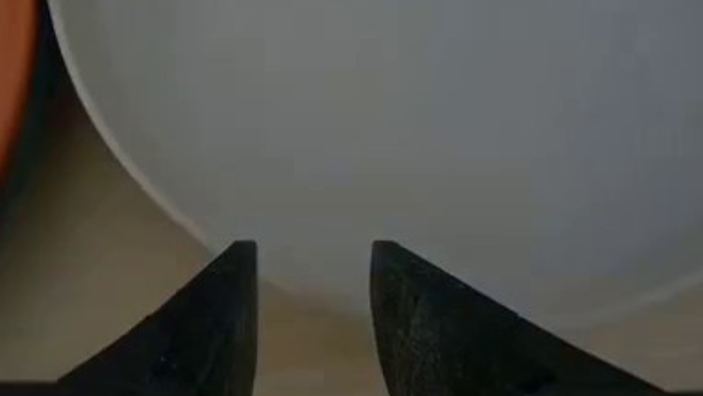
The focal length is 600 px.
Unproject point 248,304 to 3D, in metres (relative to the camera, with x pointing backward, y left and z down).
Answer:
(-0.086, 0.015, 0.015)

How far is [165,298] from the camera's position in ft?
0.505

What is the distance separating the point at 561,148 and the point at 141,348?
5.00 inches

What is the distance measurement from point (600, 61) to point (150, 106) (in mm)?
118

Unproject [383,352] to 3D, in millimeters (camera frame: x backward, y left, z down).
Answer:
(-101, -5, 25)

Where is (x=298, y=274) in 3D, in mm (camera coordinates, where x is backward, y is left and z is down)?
(-146, 13, 19)

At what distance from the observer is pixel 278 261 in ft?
0.480

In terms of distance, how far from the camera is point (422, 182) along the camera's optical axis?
0.515 ft

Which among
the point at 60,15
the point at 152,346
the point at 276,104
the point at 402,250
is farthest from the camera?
the point at 276,104

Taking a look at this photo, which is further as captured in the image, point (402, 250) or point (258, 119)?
point (258, 119)

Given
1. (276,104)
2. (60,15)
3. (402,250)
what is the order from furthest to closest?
(276,104) > (60,15) > (402,250)

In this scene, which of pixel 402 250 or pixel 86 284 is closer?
pixel 402 250

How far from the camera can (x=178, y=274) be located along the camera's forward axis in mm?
155

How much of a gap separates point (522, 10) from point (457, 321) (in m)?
0.116

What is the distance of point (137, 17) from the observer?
149 millimetres

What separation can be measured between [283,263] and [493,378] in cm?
8.6

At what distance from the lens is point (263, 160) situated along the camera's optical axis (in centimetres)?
15.4

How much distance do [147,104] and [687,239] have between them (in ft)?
0.444

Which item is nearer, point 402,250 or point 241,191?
point 402,250

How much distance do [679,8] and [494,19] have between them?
0.048 m

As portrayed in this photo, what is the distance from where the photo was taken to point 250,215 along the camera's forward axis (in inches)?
5.85

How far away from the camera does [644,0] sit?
16.9cm

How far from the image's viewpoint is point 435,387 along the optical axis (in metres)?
0.080
